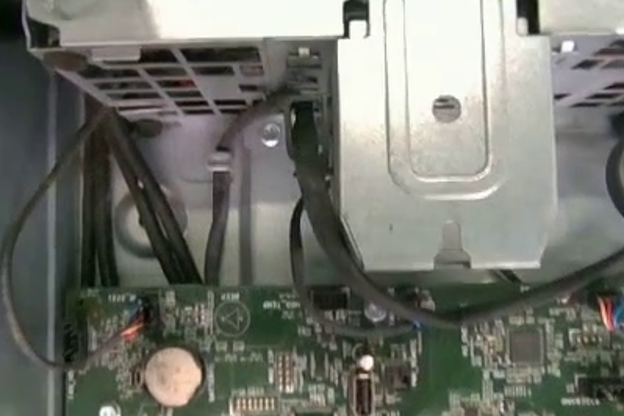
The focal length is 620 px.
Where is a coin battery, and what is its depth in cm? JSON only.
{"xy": [174, 374], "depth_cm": 21.3}
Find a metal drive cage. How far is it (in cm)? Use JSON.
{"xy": [444, 58], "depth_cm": 13.9}
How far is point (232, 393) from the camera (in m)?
0.218
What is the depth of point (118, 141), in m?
0.227
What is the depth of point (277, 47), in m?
0.150
